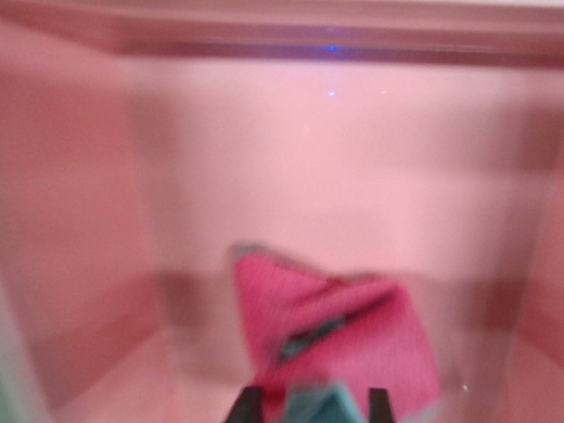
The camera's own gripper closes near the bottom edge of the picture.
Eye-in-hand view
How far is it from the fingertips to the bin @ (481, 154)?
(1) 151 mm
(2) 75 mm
1
